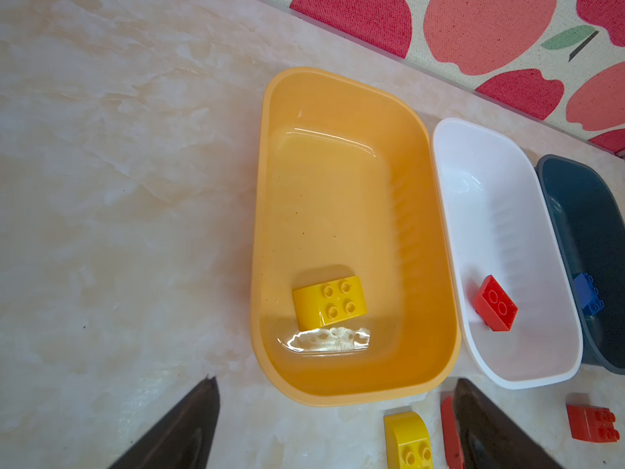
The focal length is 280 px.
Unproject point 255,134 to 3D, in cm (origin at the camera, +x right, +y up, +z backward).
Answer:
(-5.6, 9.3, -28.0)

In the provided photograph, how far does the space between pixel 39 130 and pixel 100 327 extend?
14.7 centimetres

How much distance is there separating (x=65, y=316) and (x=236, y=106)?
209mm

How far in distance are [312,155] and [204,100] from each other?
11.3 centimetres

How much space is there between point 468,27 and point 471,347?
0.420m

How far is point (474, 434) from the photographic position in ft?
0.252

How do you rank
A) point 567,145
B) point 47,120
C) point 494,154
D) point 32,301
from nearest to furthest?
point 32,301
point 47,120
point 494,154
point 567,145

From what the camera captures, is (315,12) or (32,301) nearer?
(32,301)

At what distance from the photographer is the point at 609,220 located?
352 millimetres

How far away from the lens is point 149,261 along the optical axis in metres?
0.220

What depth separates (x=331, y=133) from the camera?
11.68 inches

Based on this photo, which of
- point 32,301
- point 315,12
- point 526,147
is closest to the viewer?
point 32,301

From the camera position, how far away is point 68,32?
253 millimetres

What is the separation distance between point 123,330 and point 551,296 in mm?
396

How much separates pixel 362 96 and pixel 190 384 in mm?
266

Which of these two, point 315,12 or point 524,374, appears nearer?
point 524,374

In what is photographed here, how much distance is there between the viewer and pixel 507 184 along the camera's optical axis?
0.330 meters

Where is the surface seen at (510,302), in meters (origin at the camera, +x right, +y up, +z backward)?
(0.219, -0.070, -0.287)

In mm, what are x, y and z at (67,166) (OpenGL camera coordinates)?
(-182, 48, -222)

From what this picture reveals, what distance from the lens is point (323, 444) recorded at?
0.715ft

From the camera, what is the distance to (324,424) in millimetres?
223

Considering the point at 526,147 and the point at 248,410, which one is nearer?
the point at 248,410

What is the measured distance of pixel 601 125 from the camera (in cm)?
52.5
